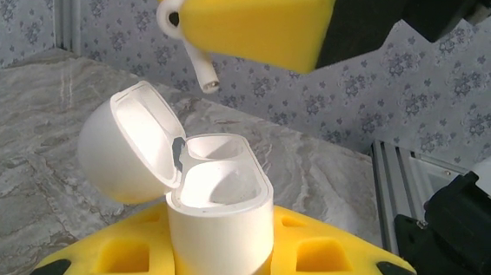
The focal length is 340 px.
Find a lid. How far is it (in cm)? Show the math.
Position in the image: (130, 141)
Edge pixels: (103, 104), (163, 193)
Apparent size = √((163 - 103)² + (193 - 104)²) = 107 px
Actual size ≈ 2.0 cm
Distance = focal length · actual size / apparent size = 340 · 2.0 / 107 = 6.4 cm
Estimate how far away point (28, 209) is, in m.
0.39
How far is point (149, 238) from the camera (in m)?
0.07
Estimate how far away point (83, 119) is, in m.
0.56
